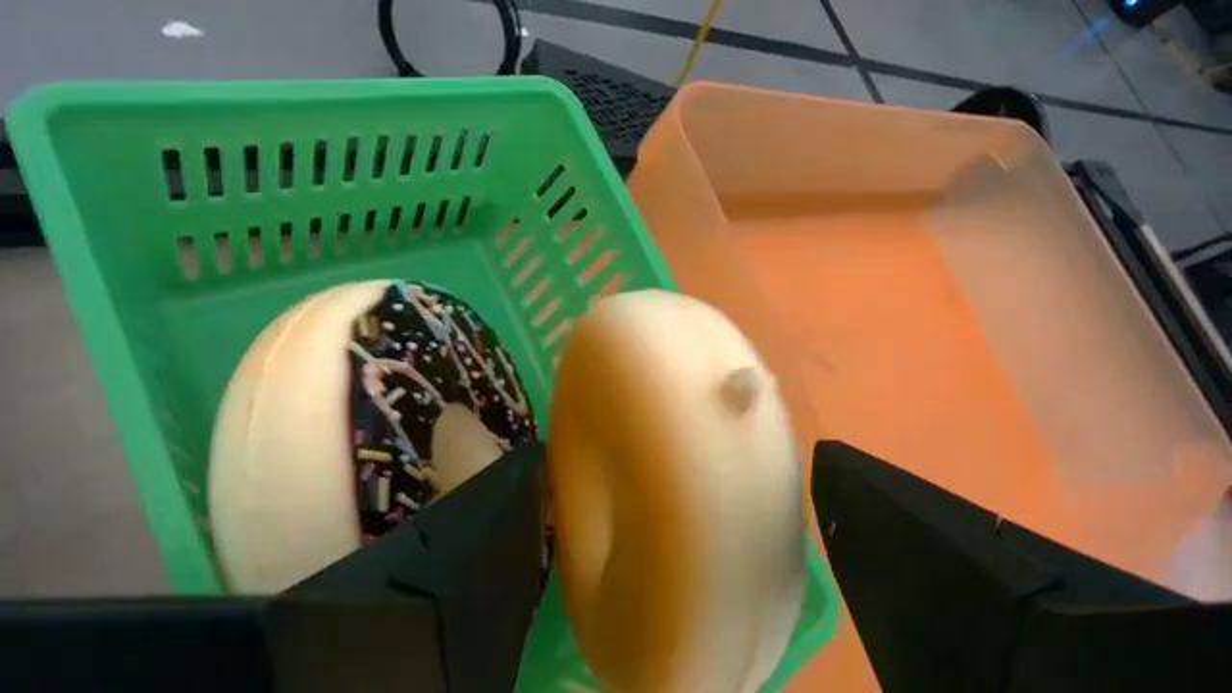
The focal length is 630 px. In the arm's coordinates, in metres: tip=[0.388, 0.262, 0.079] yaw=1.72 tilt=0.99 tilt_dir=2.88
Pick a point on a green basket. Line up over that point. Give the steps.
Green basket: pixel (116, 172)
Where the gripper would land: (678, 462)
Gap right in the picture: about -0.100 m
Gap up in the picture: about 0.047 m
Picture right, in the arm's axes = (cos(yaw), sin(yaw)) = (cos(1.72), sin(1.72)) = (-0.149, 0.989)
Picture up, in the arm's axes = (-sin(yaw), cos(yaw)) = (-0.989, -0.149)
Move = gap right * picture right + gap up * picture up = -0.100 * (-0.149, 0.989) + 0.047 * (-0.989, -0.149) = (-0.032, -0.106) m
New position = tip + move = (0.388, 0.262) + (-0.032, -0.106) = (0.356, 0.156) m
Distance to move = sqrt((-0.032)^2 + (-0.106)^2) = 0.111 m
Lined up before moving (within 0.02 m)? 0.111 >= 0.02, so no
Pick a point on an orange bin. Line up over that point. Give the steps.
Orange bin: pixel (963, 308)
Where the gripper would land: (678, 462)
Gap right in the picture: about 0.242 m
Gap up in the picture: about 0.152 m
Picture right, in the arm's axes = (cos(yaw), sin(yaw)) = (cos(1.72), sin(1.72)) = (-0.149, 0.989)
Picture up, in the arm's axes = (-sin(yaw), cos(yaw)) = (-0.989, -0.149)
Move = gap right * picture right + gap up * picture up = 0.242 * (-0.149, 0.989) + 0.152 * (-0.989, -0.149) = (-0.186, 0.217) m
New position = tip + move = (0.388, 0.262) + (-0.186, 0.217) = (0.202, 0.479) m
Distance to move = sqrt((-0.186)^2 + 0.217^2) = 0.286 m
Lined up before moving (within 0.02 m)? 0.286 >= 0.02, so no
